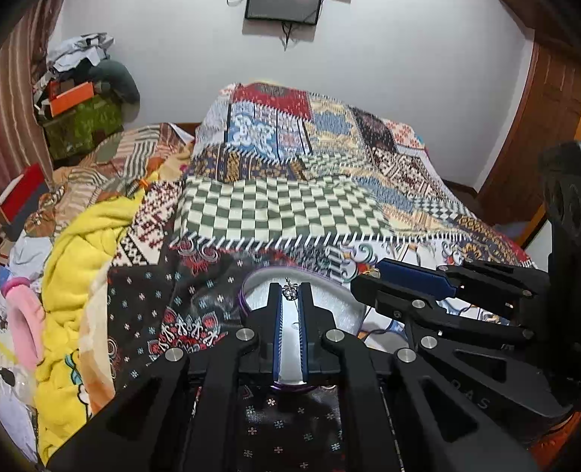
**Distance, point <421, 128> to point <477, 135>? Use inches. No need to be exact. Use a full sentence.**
The distance of point <421, 128> from point <477, 135> is about 26 inches.

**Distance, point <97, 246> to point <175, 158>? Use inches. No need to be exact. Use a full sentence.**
The distance of point <97, 246> from point <175, 158> is about 12 inches.

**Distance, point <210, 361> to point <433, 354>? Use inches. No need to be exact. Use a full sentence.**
The distance of point <210, 361> from point <433, 354> is about 3 inches.

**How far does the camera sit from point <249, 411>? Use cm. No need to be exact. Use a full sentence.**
Relative to the camera, point <249, 411> sits at a depth of 12 centimeters.

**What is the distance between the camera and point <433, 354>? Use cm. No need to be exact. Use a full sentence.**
Measured from the camera, point <433, 354> is 7 centimeters away.

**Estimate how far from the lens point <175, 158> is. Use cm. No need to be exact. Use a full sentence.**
The z-distance from the camera to point <175, 158> is 48 centimeters.

